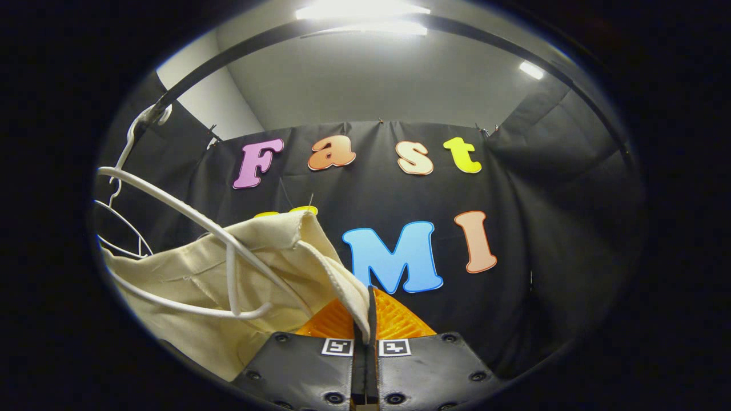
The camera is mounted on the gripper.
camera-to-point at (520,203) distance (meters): 0.63
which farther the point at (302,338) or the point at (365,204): point at (365,204)
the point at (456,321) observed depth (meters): 0.50
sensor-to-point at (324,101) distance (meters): 1.91
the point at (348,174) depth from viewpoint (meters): 0.76
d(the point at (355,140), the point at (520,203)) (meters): 0.89
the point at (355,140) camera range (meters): 0.85
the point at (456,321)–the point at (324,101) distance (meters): 2.63
